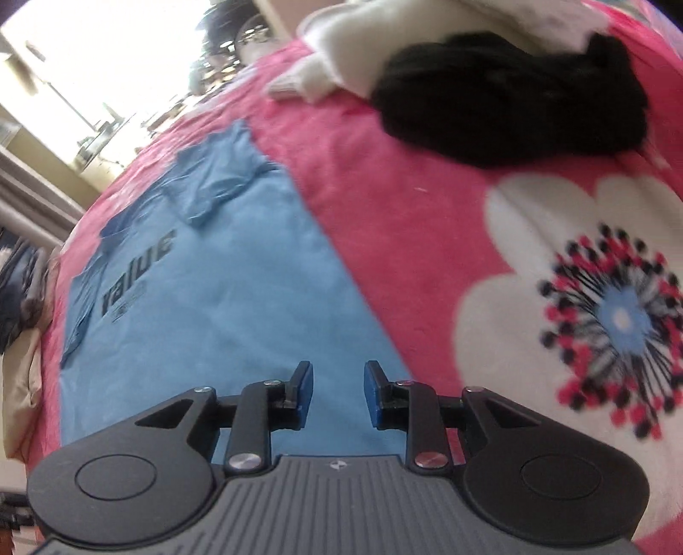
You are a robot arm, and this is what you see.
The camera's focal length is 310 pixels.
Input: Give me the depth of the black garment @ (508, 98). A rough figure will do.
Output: roughly 18 cm
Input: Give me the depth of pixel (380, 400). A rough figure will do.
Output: roughly 9 cm
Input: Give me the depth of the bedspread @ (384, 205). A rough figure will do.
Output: roughly 24 cm
